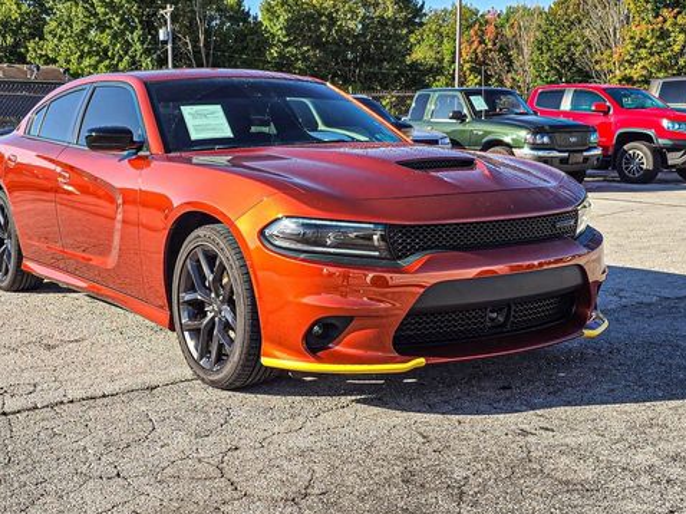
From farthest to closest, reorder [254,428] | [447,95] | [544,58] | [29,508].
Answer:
[544,58] → [447,95] → [254,428] → [29,508]

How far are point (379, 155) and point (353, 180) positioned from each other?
54 cm

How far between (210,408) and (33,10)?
71.7 m

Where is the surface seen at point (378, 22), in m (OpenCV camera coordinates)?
(2.34, -15.63, 57.36)

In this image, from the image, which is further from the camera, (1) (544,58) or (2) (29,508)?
(1) (544,58)

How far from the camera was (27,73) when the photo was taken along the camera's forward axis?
57291 millimetres

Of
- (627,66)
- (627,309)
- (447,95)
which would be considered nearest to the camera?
(627,309)

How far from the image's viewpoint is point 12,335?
4948 mm

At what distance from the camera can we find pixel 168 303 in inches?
166

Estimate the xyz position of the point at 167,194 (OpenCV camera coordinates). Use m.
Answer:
(-0.84, -0.30, 4.10)

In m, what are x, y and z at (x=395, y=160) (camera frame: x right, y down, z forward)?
(0.25, -0.46, 4.11)

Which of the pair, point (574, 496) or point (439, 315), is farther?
point (439, 315)

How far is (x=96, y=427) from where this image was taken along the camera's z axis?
3.46 metres

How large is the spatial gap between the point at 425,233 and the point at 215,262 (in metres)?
0.98

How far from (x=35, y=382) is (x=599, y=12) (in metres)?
51.2

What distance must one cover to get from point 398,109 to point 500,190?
123 ft

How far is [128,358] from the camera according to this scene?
175 inches

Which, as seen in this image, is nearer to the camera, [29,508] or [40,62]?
[29,508]

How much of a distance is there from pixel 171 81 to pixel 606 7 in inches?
1956

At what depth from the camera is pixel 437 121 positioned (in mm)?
15300

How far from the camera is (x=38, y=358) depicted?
4467 mm

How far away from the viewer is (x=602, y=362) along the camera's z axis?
433cm

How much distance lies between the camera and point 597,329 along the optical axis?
4045mm
